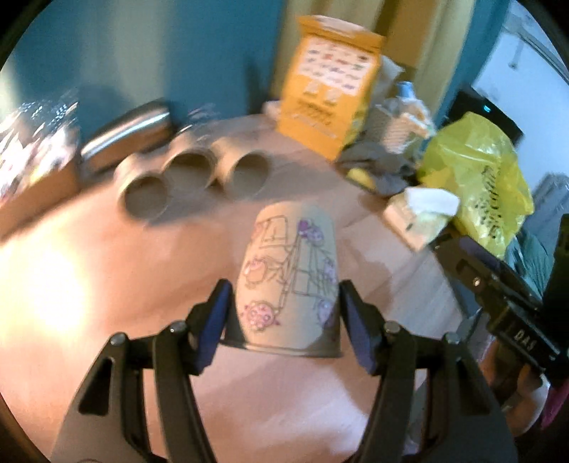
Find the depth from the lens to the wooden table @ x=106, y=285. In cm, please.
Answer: 18.5 cm
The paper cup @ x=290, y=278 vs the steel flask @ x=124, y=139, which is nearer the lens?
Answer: The paper cup
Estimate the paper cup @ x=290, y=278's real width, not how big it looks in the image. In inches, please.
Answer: 2.0 in
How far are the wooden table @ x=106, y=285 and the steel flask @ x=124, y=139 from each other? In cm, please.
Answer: 22.7 cm
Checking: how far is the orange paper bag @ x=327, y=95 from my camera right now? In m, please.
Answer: 0.320 m
